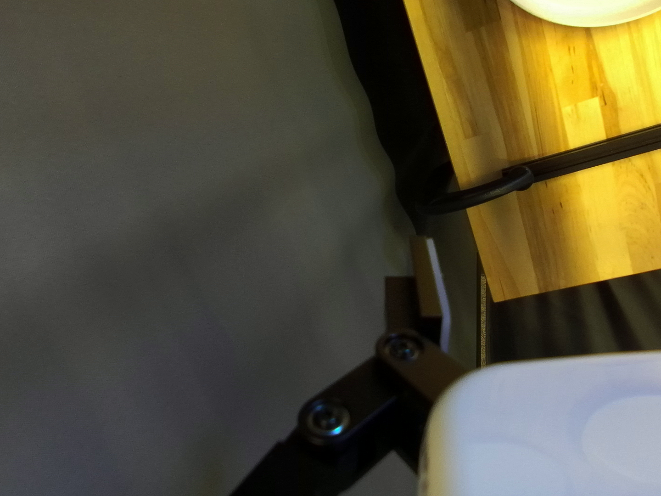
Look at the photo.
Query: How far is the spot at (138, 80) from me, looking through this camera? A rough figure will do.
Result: roughly 11 inches
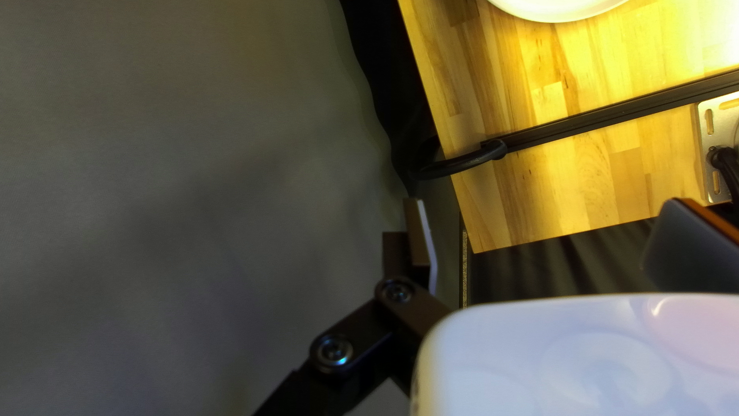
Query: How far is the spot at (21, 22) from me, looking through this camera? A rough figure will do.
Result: roughly 8 inches
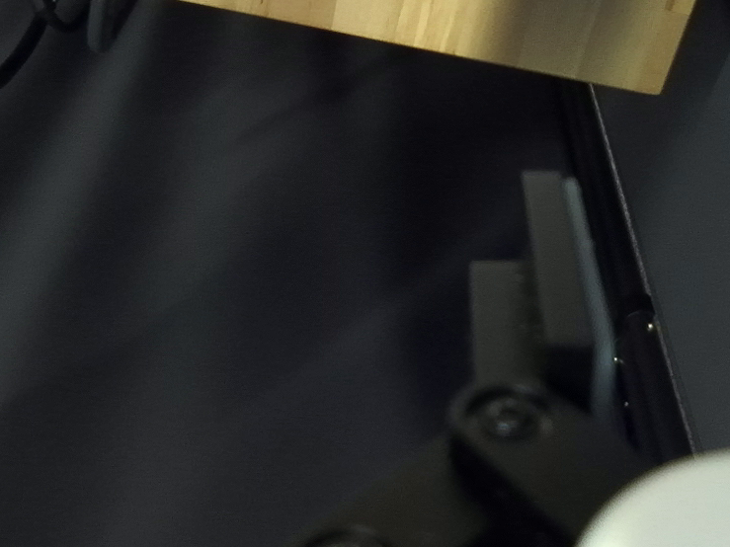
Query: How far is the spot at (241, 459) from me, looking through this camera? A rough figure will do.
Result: roughly 29 inches
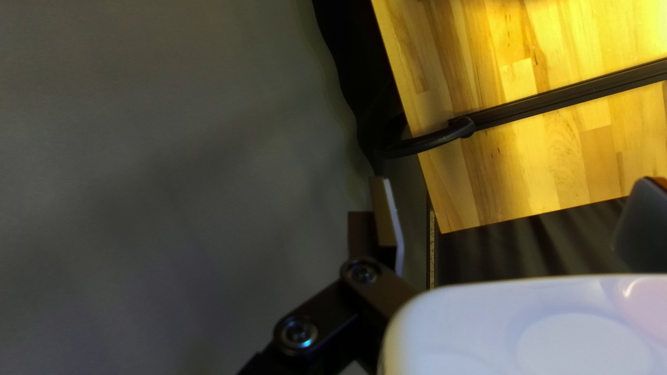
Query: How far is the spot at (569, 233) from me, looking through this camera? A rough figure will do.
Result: roughly 20 inches
